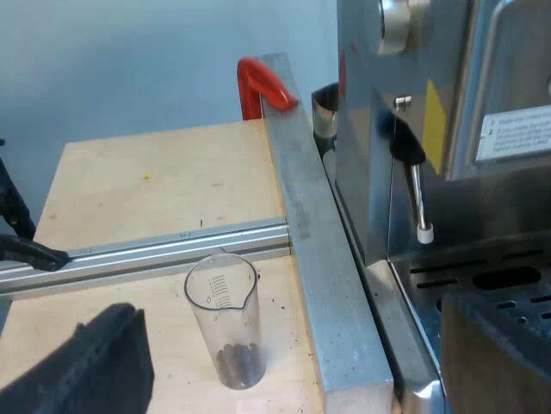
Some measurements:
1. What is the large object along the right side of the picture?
It is a stainless steel machine that looks like an espresso machine.
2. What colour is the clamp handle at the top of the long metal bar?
The clamp handle is red.
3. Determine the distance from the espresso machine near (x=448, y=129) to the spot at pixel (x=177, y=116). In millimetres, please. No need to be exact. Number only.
1078
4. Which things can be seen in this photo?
Measuring glass, espresso machine, clamps, metal bars, wooden boards, metal pitcher, gripper fingers
